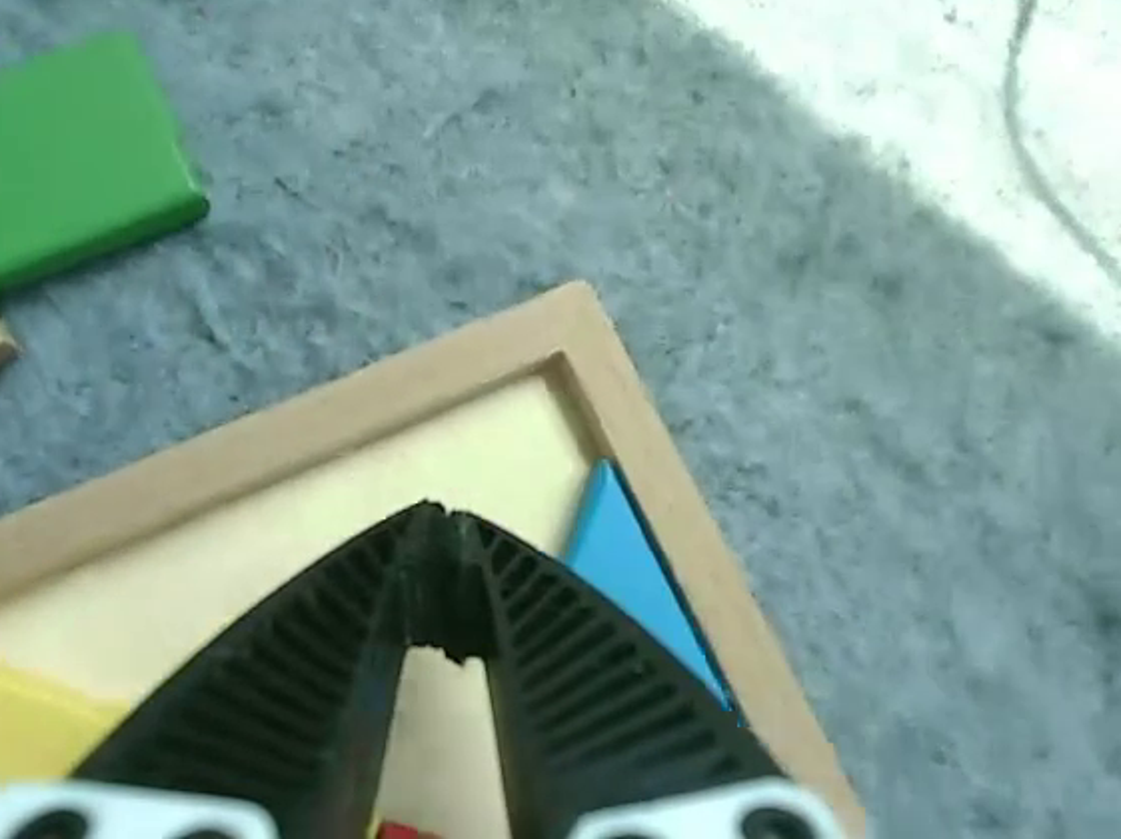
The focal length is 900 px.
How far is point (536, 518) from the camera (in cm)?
14.4
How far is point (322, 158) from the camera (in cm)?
15.7
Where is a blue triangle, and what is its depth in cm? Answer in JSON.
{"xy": [608, 550], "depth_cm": 14.2}
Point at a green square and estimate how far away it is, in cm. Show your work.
Pixel: (62, 164)
Opposite edges: (26, 61), (97, 255)
Size in pixels = sqrt((97 - 26)^2 + (255 - 61)^2) = 207 px
Physical size ≈ 3.5 cm
Depth = focal length * physical size / size in pixels = 900 * 3.5 / 207 = 15.2 cm
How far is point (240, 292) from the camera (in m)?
0.149
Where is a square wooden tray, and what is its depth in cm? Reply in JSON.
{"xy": [102, 584], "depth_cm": 13.3}
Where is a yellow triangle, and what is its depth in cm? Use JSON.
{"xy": [4, 724], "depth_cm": 12.5}
